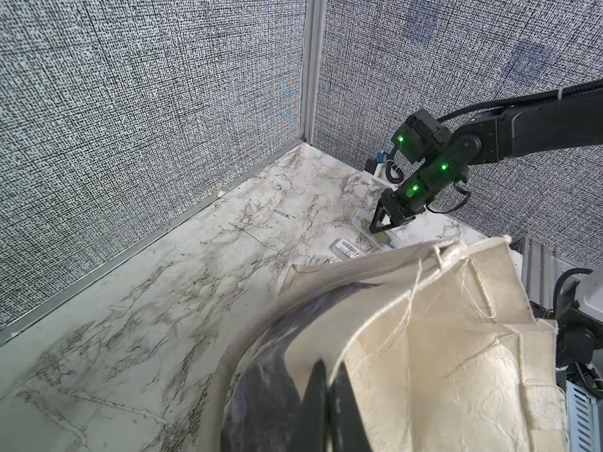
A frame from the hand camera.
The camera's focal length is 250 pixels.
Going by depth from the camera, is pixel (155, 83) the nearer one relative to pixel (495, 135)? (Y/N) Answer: N.
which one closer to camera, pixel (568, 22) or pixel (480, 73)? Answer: Pixel (568, 22).
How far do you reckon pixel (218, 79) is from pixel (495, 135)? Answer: 52.9 centimetres.
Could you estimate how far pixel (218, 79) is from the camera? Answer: 56.1 centimetres.
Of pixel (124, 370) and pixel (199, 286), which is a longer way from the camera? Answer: Pixel (199, 286).
